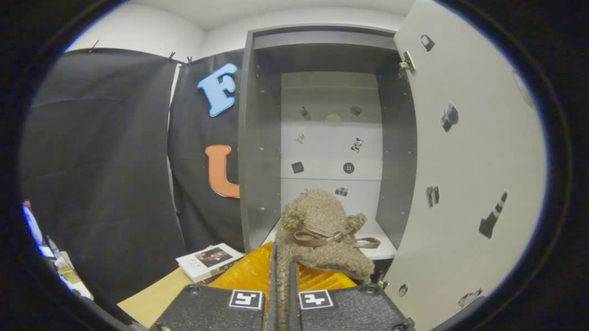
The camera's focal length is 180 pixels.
**Which is farther out, the point at (x=260, y=98) or the point at (x=247, y=193)? Reply in plain English.**
The point at (x=260, y=98).

**How far into the scene is the shoe cabinet at (x=258, y=153), counting from the camera? Reply in plain English.**
Maybe 16.1 inches.

**What's the depth to the point at (x=308, y=142)? Reply in plain English.**
23.2 inches or so.

**Depth estimate for the point at (x=297, y=180), please. Reply in plain English.**
About 23.5 inches.

**How far from the camera would you say the point at (x=280, y=185) is? Reply in plain English.**
That's 23.6 inches.

**The point at (x=258, y=120) is less than 23 inches from camera, true? Write 1 for yes and 0 for no.**
1

